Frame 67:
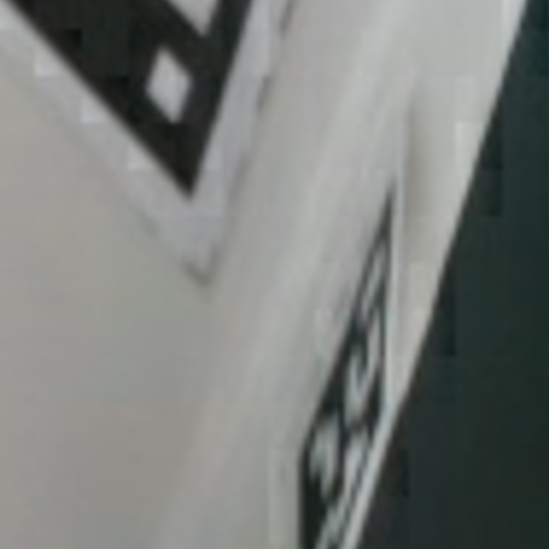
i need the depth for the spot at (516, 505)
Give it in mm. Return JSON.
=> {"estimate_mm": 306}
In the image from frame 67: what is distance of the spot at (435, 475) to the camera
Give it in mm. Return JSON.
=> {"estimate_mm": 261}
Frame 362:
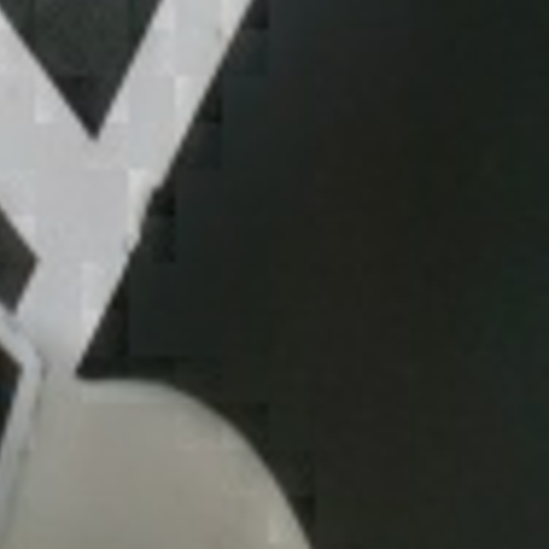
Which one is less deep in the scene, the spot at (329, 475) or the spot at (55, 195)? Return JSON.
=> {"estimate": "spot at (55, 195)"}
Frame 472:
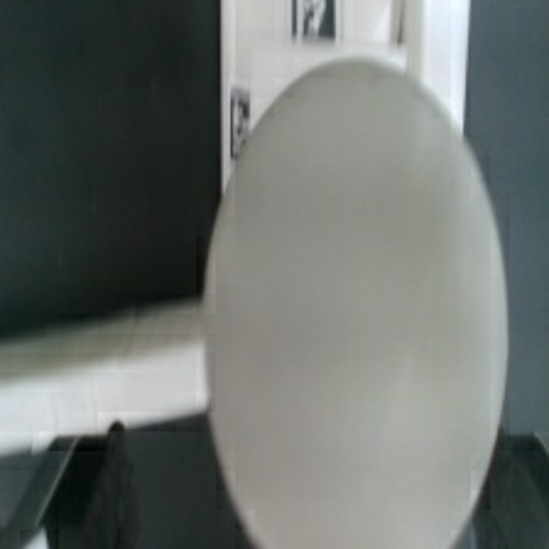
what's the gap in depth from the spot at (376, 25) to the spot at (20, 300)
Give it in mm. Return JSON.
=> {"estimate_mm": 41}
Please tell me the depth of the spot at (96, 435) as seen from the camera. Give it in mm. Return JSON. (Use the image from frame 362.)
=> {"estimate_mm": 110}
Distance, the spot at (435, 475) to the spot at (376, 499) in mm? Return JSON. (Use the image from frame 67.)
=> {"estimate_mm": 34}
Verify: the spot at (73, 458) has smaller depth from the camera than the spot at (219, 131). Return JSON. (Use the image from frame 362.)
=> {"estimate": true}
